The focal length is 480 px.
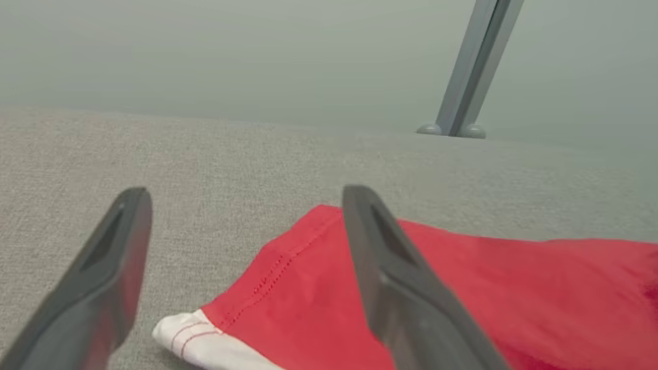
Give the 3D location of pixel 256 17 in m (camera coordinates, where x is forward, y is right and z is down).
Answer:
(0.622, -0.094, -0.222)

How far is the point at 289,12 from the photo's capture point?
626mm

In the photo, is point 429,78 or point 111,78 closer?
point 111,78

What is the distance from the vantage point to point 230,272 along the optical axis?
9.65 inches

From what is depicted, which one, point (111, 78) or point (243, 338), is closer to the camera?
point (243, 338)

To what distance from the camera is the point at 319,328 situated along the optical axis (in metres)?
0.212

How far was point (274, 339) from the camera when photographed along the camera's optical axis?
8.07 inches

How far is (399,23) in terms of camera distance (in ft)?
2.164

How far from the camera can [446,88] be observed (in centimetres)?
72.9

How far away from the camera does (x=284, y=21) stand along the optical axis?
0.631m

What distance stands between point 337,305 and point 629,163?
359 mm

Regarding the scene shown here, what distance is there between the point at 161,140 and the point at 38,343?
11.97 inches

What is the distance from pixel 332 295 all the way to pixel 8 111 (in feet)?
1.044

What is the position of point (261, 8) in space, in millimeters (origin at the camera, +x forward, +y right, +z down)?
(617, -87, -232)

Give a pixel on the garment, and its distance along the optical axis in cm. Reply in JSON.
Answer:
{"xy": [614, 340], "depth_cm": 21.7}

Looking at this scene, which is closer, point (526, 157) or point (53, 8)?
point (526, 157)

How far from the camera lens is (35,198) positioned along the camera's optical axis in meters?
0.268

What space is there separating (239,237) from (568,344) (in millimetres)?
161
